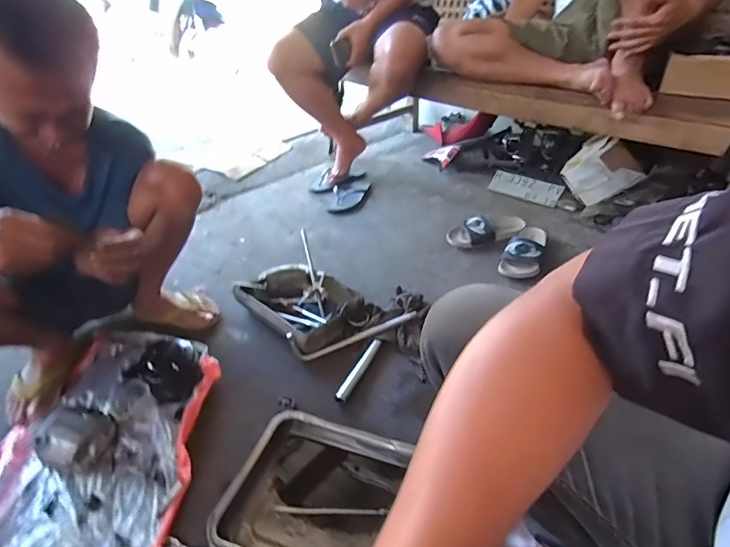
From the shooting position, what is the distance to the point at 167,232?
3.008ft

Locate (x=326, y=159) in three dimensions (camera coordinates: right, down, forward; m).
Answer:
(-0.183, -0.545, 2.036)

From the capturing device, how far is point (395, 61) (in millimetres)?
1383

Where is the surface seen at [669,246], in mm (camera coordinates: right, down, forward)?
(156, -14, 218)

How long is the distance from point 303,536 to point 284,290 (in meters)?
0.649

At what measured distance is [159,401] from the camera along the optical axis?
0.923m

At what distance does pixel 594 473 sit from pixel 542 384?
0.236m

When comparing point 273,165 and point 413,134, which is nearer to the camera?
point 273,165

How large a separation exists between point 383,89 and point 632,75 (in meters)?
0.753

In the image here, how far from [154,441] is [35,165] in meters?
0.575

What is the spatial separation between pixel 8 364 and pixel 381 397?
39.89 inches

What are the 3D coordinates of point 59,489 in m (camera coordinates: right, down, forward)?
(-0.569, 0.402, 0.792)

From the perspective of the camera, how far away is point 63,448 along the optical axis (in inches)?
32.28

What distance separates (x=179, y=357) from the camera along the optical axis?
0.978 m

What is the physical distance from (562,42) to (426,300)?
856 millimetres

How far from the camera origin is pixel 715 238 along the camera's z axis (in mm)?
199

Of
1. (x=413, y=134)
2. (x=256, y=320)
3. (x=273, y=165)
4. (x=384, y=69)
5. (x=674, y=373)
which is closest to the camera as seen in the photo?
(x=674, y=373)

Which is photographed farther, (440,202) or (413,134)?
(413,134)

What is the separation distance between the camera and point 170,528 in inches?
28.06

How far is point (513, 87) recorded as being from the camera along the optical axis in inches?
50.40

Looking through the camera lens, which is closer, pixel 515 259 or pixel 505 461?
pixel 505 461

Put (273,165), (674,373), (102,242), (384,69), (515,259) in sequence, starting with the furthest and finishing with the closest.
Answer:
(273,165) > (384,69) > (515,259) > (102,242) > (674,373)

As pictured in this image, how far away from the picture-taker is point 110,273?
679 millimetres
